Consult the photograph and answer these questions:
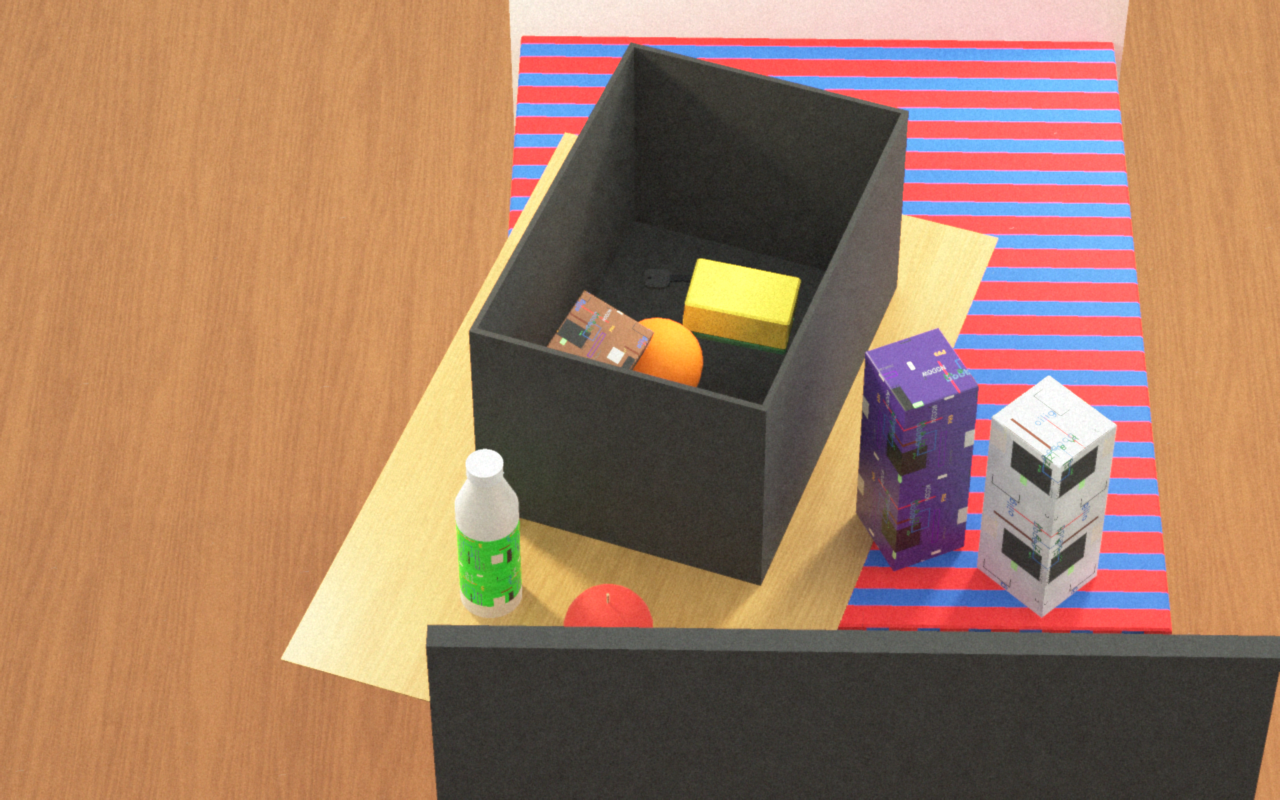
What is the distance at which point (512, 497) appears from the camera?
303.1cm

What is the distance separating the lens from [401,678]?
306.4 centimetres

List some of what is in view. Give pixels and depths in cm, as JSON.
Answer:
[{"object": "sponge", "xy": [741, 306], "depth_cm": 317.9}]

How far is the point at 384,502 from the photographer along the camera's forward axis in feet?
10.487

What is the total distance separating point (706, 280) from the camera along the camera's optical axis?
3.198 m

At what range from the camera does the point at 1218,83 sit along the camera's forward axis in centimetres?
464.4

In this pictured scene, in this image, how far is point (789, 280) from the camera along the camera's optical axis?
3.205m

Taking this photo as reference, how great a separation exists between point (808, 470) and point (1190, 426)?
45.63 inches

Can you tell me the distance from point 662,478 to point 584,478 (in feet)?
0.248

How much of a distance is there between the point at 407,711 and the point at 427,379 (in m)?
0.490

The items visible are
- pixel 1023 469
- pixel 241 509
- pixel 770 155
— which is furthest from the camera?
pixel 241 509

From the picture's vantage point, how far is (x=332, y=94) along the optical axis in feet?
15.212

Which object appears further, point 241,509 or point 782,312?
point 241,509

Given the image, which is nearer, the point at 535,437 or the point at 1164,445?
the point at 535,437

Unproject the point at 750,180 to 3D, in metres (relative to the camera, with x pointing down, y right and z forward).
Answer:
(-0.199, 0.100, 3.334)

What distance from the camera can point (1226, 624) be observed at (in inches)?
159.36

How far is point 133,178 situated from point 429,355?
483 millimetres

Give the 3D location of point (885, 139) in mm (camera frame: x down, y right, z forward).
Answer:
(-229, 216, 3237)
